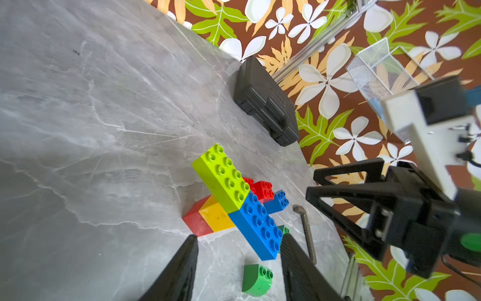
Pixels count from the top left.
Query: How broad is the blue square brick at pixel (252, 221)? Reply in plain English.
Result: Width-wise, the blue square brick at pixel (252, 221) comes in at 35 millimeters.
Query: Estimate the actual length of the blue square brick at pixel (252, 221). Reply in plain English.
Result: Lengthwise, the blue square brick at pixel (252, 221) comes in at around 60 millimeters.
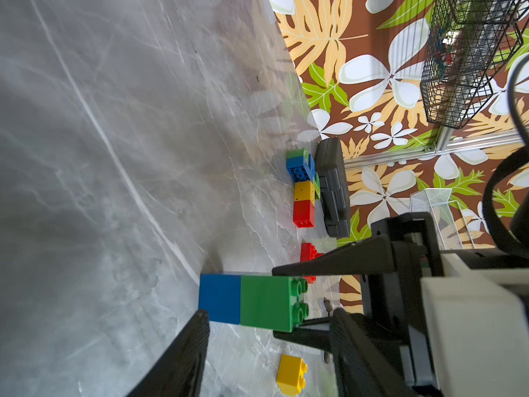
Query: Estimate the actual length of the green brick at pixel (274, 308). Reply in plain English.
Result: Lengthwise, the green brick at pixel (274, 308) comes in at around 47 millimeters.
